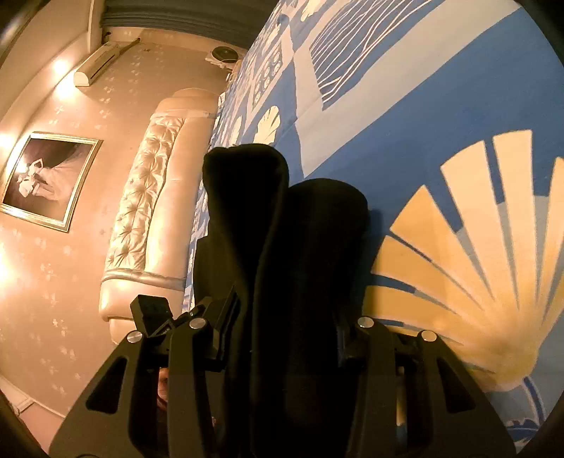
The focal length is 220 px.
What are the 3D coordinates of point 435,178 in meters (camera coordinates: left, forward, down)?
(-0.063, 0.072, -0.021)

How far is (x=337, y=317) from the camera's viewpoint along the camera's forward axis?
0.081m

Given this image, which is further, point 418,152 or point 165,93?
point 165,93

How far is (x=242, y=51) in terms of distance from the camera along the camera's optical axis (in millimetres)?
2083

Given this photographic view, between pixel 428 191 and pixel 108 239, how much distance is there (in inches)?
69.55

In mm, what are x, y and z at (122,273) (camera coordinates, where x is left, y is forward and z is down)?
(943, 1010, 264)

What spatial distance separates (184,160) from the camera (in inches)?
52.35

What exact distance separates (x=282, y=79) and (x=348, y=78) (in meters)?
0.194

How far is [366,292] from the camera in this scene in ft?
0.324

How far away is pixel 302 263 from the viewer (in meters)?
0.094

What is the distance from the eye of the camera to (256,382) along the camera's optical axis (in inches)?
2.62

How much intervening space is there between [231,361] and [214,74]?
8.944 feet

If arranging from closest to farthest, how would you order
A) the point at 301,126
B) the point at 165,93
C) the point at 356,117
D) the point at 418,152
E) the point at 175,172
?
the point at 418,152
the point at 356,117
the point at 301,126
the point at 175,172
the point at 165,93

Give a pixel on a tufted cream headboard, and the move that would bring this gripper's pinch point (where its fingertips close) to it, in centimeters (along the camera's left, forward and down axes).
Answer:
(148, 218), offset (83.2, 104.2, -9.8)

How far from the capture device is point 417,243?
78 mm

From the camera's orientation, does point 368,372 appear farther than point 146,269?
No

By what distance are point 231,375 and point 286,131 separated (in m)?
0.225

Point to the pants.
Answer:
(282,229)

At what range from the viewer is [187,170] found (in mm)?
1314
